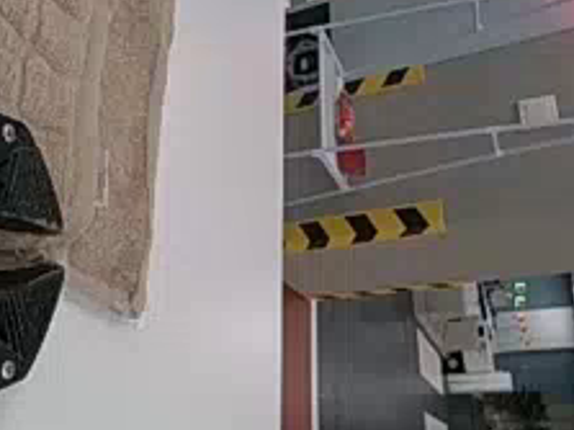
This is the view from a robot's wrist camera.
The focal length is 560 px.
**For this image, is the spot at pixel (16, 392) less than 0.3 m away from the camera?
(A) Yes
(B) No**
(A) Yes

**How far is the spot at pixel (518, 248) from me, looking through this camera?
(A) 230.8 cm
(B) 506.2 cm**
(A) 230.8 cm

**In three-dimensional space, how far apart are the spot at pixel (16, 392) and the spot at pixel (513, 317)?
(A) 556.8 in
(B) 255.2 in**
(A) 556.8 in

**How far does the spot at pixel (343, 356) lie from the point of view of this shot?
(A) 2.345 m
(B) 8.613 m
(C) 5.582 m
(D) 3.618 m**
(D) 3.618 m

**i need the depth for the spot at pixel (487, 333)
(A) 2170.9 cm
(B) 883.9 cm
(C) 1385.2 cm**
(B) 883.9 cm

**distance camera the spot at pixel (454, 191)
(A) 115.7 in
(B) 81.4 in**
(B) 81.4 in

